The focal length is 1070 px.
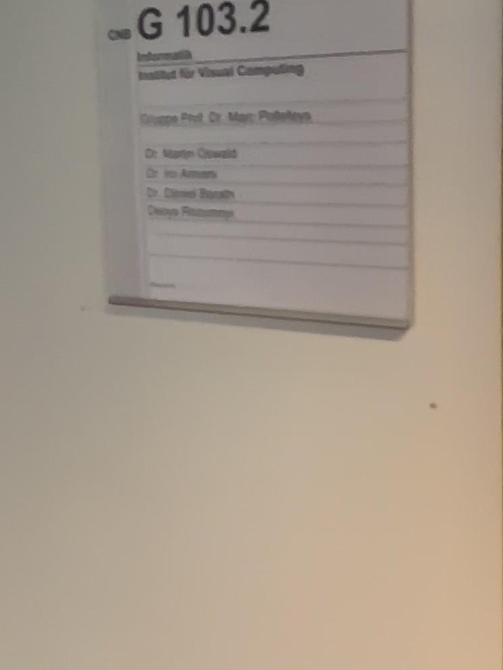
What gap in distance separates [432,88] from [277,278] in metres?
0.15

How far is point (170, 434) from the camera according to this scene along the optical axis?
2.37 feet

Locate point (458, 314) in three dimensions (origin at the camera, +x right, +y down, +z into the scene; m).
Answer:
(0.12, -0.01, 0.61)

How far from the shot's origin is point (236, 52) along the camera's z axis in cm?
64

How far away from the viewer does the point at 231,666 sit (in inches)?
29.0

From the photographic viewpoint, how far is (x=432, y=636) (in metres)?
0.66

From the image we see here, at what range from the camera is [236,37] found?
64cm

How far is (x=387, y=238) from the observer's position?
61 centimetres

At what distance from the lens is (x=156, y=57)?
2.18ft

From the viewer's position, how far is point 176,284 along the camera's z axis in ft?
2.28

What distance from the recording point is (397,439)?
2.12 feet

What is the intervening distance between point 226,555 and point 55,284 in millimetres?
218

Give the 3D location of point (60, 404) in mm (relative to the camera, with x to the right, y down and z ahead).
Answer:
(-136, 49, 765)

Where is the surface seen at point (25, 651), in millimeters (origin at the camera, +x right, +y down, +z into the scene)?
(-172, 239, 831)
